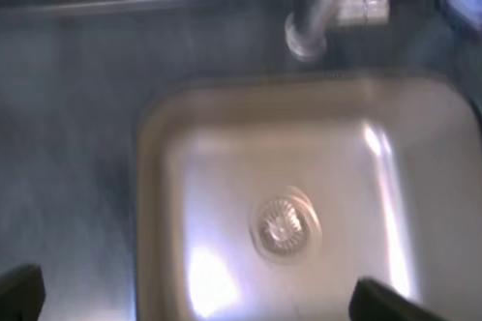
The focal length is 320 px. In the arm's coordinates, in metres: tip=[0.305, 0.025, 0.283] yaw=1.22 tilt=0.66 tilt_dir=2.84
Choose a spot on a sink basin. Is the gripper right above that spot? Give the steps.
Sink basin: at (316, 185)
Going straight down, the gripper lands at: (207, 245)
Offset right in the image ≈ 0.129 m
Offset up in the image ≈ 0.074 m
Image right, in the arm's axes = (cos(yaw), sin(yaw)) = (cos(1.22), sin(1.22)) = (0.344, 0.939)
Image up, in the arm's axes = (-sin(yaw), cos(yaw)) = (-0.939, 0.344)
Move = offset right × image right + offset up × image up = 0.129 × (0.344, 0.939) + 0.074 × (-0.939, 0.344) = (-0.025, 0.147) m
Target = tip + move = (0.305, 0.025) + (-0.025, 0.147) = (0.280, 0.172) m
Length of the move = √((-0.025)² + 0.147²) = 0.149 m
Lined up (within 0.02 m)? 0.149 ≥ 0.02, so no
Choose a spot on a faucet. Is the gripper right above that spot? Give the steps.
Faucet: at (307, 18)
Going straight down, the gripper lands at: (207, 245)
Offset right in the image ≈ 0.109 m
Offset up in the image ≈ 0.258 m
Image right, in the arm's axes = (cos(yaw), sin(yaw)) = (cos(1.22), sin(1.22)) = (0.344, 0.939)
Image up, in the arm's axes = (-sin(yaw), cos(yaw)) = (-0.939, 0.344)
Move = offset right × image right + offset up × image up = 0.109 × (0.344, 0.939) + 0.258 × (-0.939, 0.344) = (-0.205, 0.191) m
Target = tip + move = (0.305, 0.025) + (-0.205, 0.191) = (0.100, 0.216) m
Length of the move = √((-0.205)² + 0.191²) = 0.280 m
Lined up (within 0.02 m)? 0.280 ≥ 0.02, so no
